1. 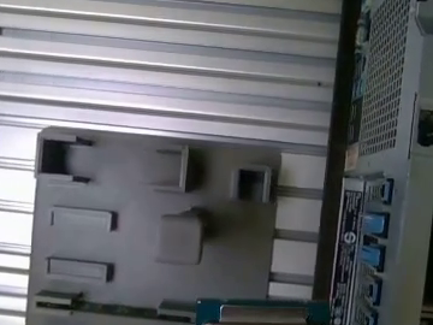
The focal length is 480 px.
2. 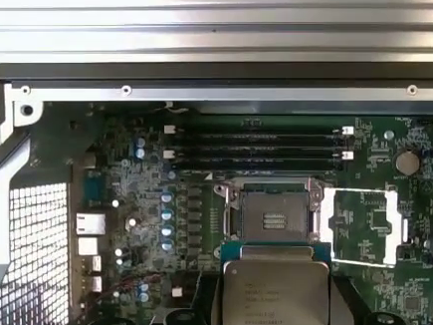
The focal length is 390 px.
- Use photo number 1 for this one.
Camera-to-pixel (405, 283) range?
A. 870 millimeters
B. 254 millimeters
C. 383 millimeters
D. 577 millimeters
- B. 254 millimeters
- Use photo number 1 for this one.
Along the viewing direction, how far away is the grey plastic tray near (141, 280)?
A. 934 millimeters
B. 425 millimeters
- B. 425 millimeters
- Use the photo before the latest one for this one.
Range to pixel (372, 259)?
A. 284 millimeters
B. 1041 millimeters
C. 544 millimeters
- A. 284 millimeters
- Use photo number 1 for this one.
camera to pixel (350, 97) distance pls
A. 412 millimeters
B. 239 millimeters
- A. 412 millimeters
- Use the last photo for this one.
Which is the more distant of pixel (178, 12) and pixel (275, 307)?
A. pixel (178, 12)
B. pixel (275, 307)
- A. pixel (178, 12)
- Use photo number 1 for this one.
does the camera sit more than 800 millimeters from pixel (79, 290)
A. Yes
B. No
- B. No
